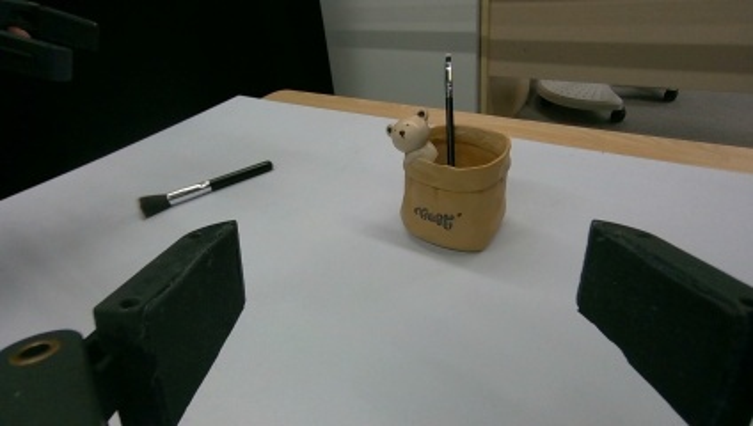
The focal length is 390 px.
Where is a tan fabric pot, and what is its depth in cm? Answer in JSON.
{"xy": [453, 197], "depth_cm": 27.1}
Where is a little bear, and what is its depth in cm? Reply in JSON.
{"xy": [409, 130], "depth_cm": 26.5}
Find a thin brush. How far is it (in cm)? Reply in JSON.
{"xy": [153, 203], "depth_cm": 40.5}
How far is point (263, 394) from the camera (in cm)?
22.5
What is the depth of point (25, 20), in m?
0.31
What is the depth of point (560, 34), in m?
1.29
